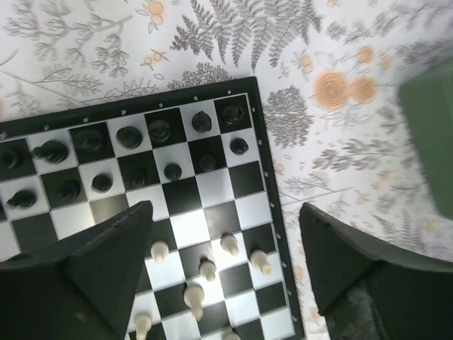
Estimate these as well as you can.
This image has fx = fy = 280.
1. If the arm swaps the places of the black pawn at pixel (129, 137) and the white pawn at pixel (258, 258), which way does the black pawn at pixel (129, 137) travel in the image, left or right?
right
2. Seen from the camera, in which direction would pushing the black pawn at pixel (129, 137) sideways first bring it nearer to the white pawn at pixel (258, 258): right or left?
right
